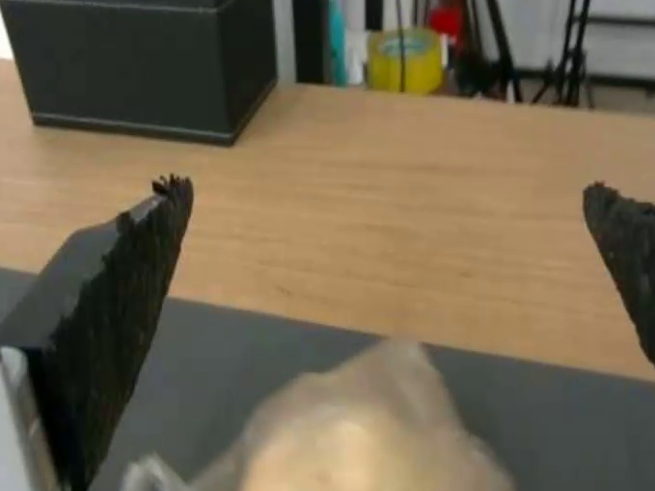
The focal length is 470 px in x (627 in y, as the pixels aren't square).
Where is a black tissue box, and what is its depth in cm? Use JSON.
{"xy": [162, 58], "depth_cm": 37.9}
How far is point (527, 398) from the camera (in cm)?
22.0
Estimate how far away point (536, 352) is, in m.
0.240
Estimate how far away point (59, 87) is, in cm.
41.4
